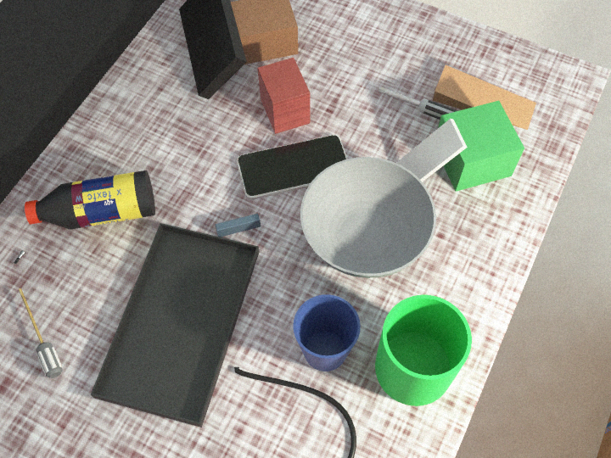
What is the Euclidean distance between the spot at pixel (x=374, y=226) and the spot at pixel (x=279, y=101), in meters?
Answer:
0.21
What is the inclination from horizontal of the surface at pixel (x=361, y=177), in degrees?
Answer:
57
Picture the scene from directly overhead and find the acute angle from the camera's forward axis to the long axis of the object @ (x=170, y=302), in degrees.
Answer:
16
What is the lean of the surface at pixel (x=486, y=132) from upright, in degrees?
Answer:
90
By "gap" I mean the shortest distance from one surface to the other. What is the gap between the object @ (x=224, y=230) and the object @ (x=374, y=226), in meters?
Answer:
0.06
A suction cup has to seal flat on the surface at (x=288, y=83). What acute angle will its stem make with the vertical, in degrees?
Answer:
0
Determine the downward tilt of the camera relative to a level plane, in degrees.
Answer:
62
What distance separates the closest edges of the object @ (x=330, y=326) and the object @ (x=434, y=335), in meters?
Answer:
0.02
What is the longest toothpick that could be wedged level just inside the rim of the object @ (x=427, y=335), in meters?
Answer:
0.09
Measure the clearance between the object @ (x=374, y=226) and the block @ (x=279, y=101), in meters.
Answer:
0.11
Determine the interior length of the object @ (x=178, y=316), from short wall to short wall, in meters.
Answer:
0.23
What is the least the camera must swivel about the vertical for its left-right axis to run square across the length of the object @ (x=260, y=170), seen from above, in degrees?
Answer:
76
